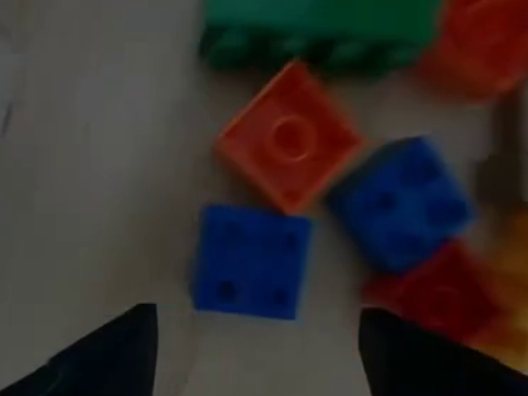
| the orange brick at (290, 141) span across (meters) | 0.03 |
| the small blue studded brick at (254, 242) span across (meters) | 0.03 |
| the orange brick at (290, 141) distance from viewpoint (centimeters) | 13 |
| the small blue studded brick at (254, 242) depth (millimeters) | 137 |
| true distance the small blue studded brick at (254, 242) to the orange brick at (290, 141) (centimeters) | 3 |
